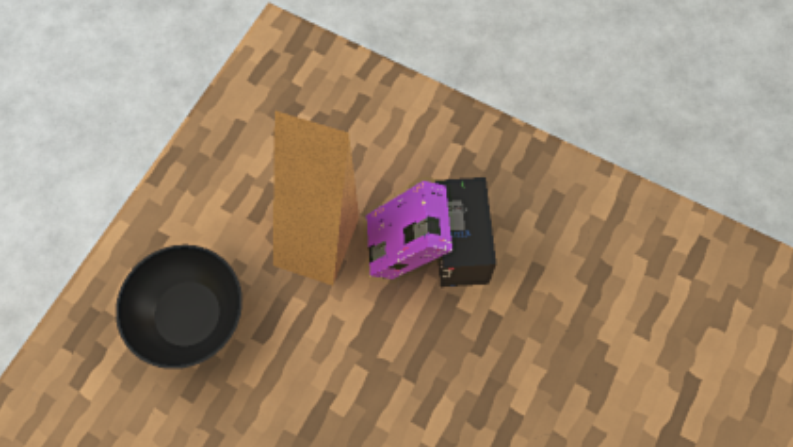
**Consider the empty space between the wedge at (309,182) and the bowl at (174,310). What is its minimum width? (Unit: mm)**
46

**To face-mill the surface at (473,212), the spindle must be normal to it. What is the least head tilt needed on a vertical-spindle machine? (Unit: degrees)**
0

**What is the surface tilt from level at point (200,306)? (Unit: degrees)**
0

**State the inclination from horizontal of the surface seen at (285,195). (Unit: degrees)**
68

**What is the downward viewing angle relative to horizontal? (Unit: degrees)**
69

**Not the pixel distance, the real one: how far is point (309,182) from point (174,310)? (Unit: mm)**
212

